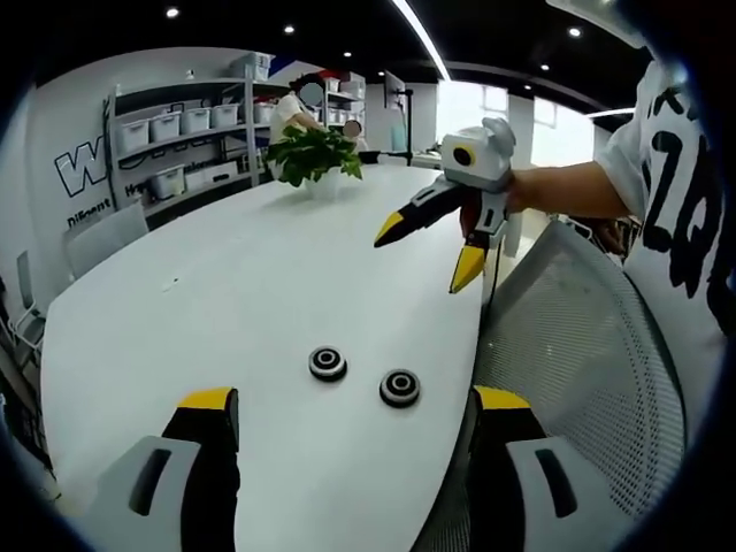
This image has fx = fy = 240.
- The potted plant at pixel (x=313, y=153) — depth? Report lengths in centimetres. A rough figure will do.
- 78 centimetres.
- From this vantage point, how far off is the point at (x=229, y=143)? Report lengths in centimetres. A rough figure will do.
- 224 centimetres.
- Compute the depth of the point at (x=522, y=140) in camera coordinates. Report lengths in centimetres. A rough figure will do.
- 382 centimetres.
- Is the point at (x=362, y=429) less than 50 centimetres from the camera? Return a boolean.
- True
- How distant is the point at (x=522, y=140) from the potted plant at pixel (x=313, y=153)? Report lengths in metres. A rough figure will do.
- 5.41 metres.
